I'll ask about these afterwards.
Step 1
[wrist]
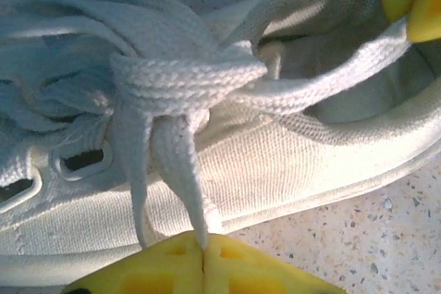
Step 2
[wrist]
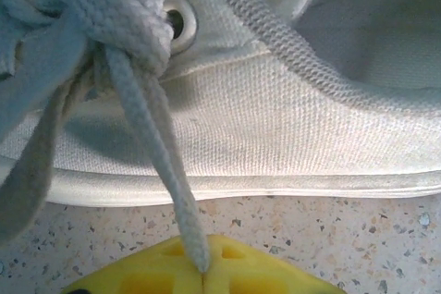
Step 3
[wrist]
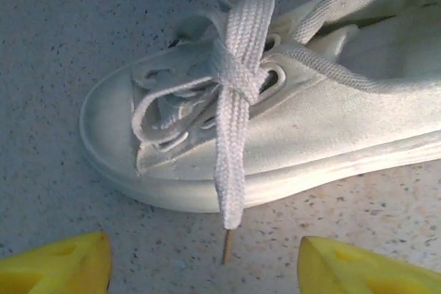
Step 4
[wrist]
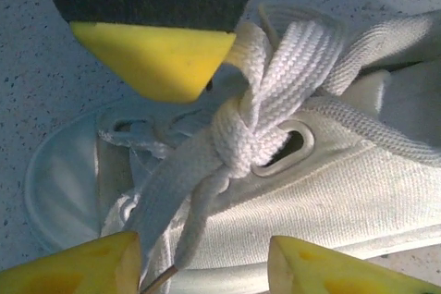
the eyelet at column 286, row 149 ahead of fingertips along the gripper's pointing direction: 0.03 meters
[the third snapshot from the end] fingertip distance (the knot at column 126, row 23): 0.06 meters
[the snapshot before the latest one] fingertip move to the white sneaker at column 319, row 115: 0.05 meters to the right; 0.01 meters up; 0.07 meters forward
